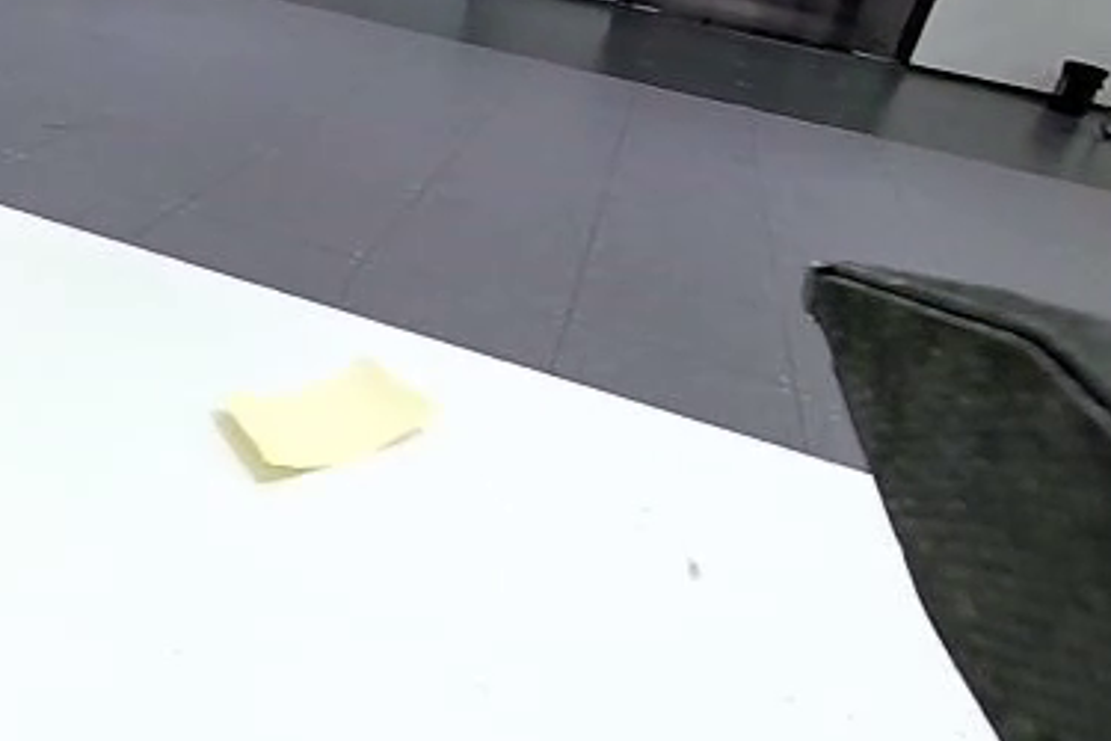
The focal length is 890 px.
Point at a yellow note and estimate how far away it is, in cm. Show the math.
Pixel: (327, 416)
Opposite edges: (232, 444), (421, 395)
Span in pixels = √((421 - 232)² + (444 - 395)²) = 195 px
Physical span ≈ 9.3 cm
Distance from the camera = focal length · physical span / span in pixels = 890 · 9.3 / 195 = 42.4 cm
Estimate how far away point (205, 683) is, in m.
0.283
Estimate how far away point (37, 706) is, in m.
0.267
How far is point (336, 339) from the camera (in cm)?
47.5
